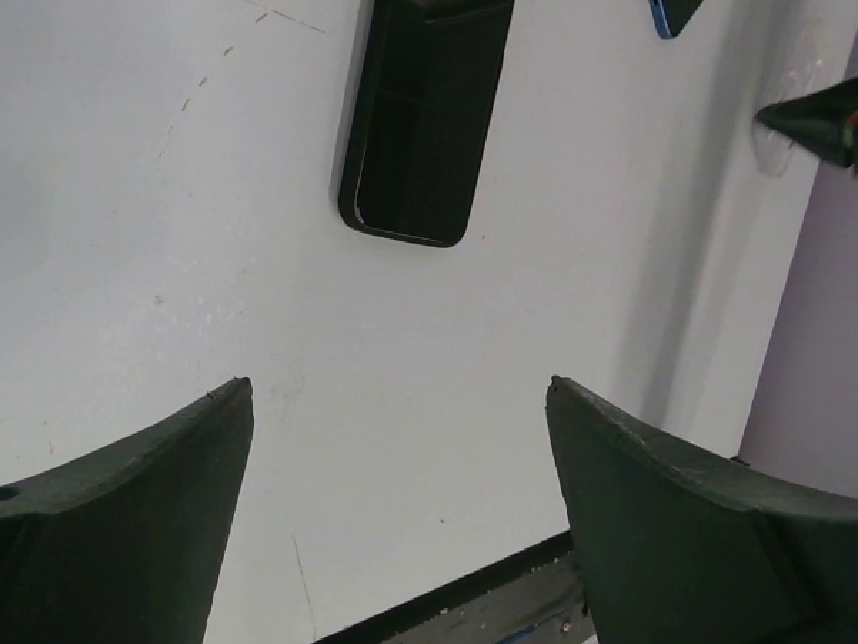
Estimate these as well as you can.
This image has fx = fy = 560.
What left-right shift would put the TCP in line with the phone at (440, 24)?
right: 1.8cm
how far do I still have to push forward to be even with the phone at (440, 24)
[a] 10.0cm [b] 18.5cm
b
